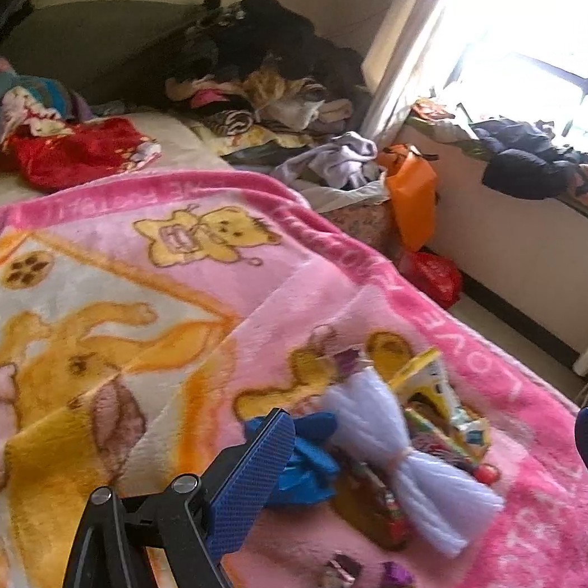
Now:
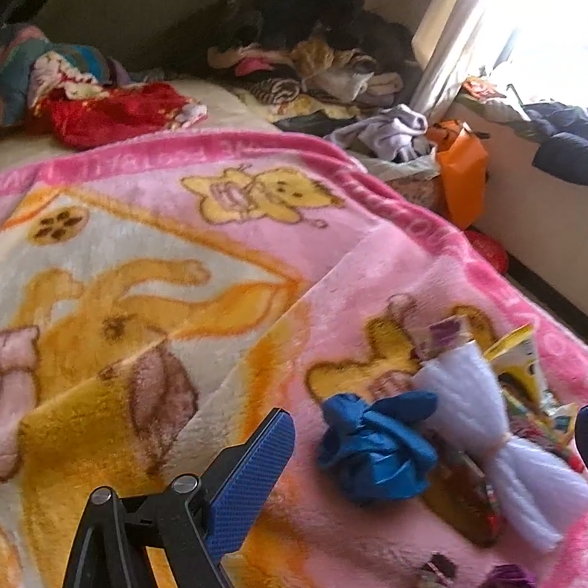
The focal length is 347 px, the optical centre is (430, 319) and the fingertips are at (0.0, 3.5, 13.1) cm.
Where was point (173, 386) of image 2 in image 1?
[126, 413]
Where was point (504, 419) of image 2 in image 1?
[404, 435]
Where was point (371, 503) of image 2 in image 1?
[283, 508]
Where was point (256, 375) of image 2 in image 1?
[189, 402]
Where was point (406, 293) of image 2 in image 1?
[328, 323]
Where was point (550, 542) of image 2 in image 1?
[454, 547]
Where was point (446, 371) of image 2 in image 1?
[347, 394]
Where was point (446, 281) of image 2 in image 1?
[367, 310]
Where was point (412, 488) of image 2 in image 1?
[315, 495]
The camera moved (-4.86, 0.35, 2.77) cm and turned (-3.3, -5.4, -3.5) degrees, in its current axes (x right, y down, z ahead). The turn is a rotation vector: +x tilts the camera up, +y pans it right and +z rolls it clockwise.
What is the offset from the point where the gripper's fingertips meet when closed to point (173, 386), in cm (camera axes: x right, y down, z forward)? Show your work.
Same point in image 1: (126, 413)
Lens distortion: too large to triangulate
Estimated depth ≈ 15.9 cm
Right of the camera ≈ -15.1 cm
Down from the camera ≈ 4.0 cm
From the fingertips = (right, down, depth) − fingertips = (-15.1, 4.0, 15.9) − (0.0, 3.5, 13.1) = (-15.1, 0.5, 2.8) cm
If I closed now, would that point be between the fingertips? no
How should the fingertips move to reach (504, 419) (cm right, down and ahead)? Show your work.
Same point in image 1: (404, 435)
Lens distortion: too large to triangulate
Estimated depth ≈ 21.4 cm
Right of the camera ≈ 4.8 cm
Down from the camera ≈ 6.5 cm
From the fingertips = (right, down, depth) − fingertips = (4.8, 6.5, 21.4) − (0.0, 3.5, 13.1) = (4.8, 3.0, 8.3) cm
If I closed now, would that point be between the fingertips? no
